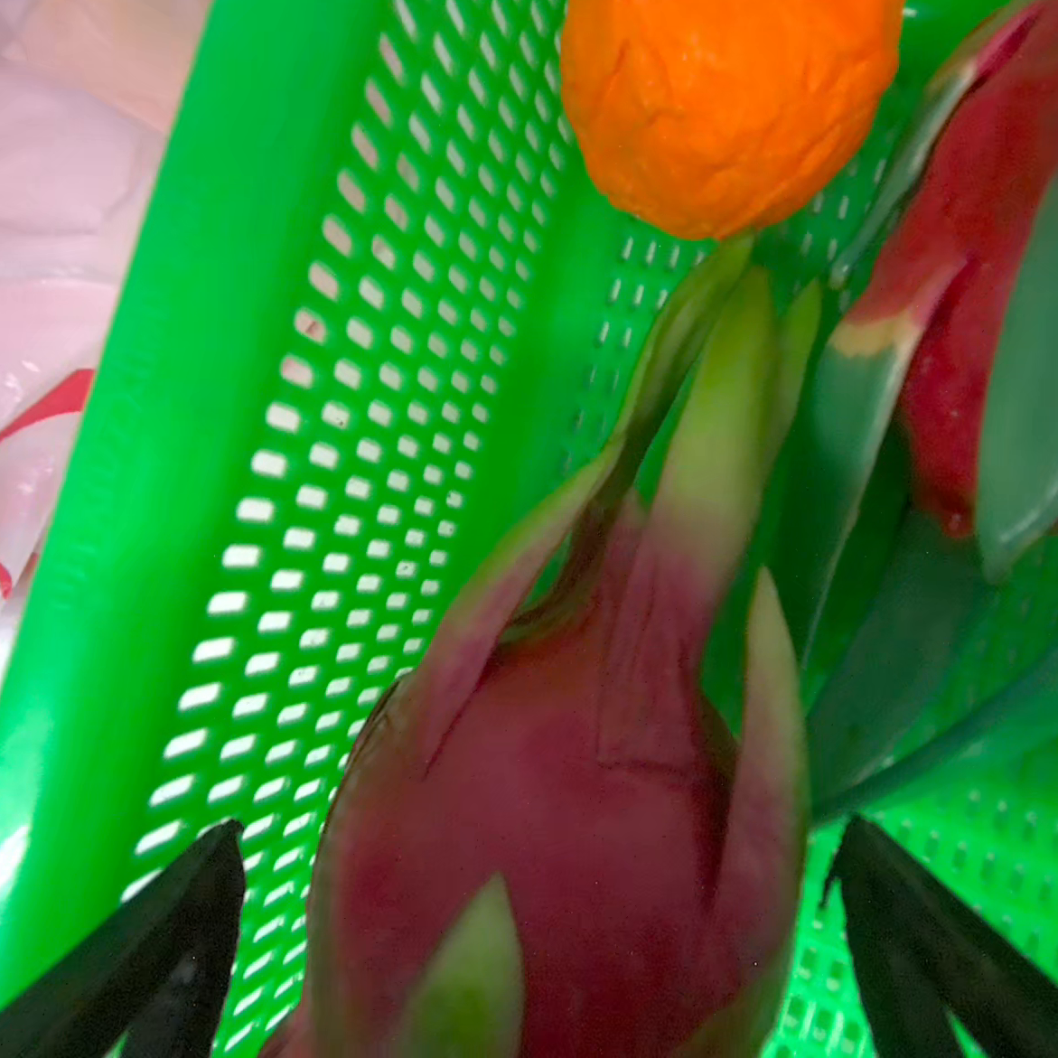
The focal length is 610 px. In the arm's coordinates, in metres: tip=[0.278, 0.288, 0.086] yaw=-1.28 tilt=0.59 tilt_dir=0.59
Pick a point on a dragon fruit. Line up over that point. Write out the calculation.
Dragon fruit: at (556, 871)
Where the gripper would land: (537, 854)
Offset right in the image ~ 0.006 m
Offset up in the image ~ 0.005 m (as if seen from straight overhead; perspective puts the point's pixel below the landing spot)
Image right, in the arm's axes = (cos(yaw), sin(yaw)) = (cos(-1.28), sin(-1.28)) = (0.287, -0.958)
Image up, in the arm's axes = (-sin(yaw), cos(yaw)) = (0.958, 0.287)
Move = offset right * image right + offset up * image up = 0.006 * (0.287, -0.958) + 0.005 * (0.958, 0.287) = (0.007, -0.004) m
New position = tip + move = (0.278, 0.288) + (0.007, -0.004) = (0.285, 0.284) m
Length of the move = sqrt(0.007**2 + (-0.004)**2) = 0.008 m
Lined up to begin with (within 0.02 m)? 0.008 < 0.02, so yes
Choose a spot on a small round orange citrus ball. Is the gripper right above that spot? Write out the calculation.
Small round orange citrus ball: at (730, 77)
Where the gripper would land: (537, 854)
Offset right in the image ~ 0.034 m
Offset up in the image ~ 0.123 m
Image right, in the arm's axes = (cos(yaw), sin(yaw)) = (cos(-1.28), sin(-1.28)) = (0.287, -0.958)
Image up, in the arm's axes = (-sin(yaw), cos(yaw)) = (0.958, 0.287)
Move = offset right * image right + offset up * image up = 0.034 * (0.287, -0.958) + 0.123 * (0.958, 0.287) = (0.128, 0.003) m
New position = tip + move = (0.278, 0.288) + (0.128, 0.003) = (0.406, 0.291) m
Length of the move = sqrt(0.128**2 + 0.003**2) = 0.128 m
Lined up (within 0.02 m)? 0.128 >= 0.02, so no
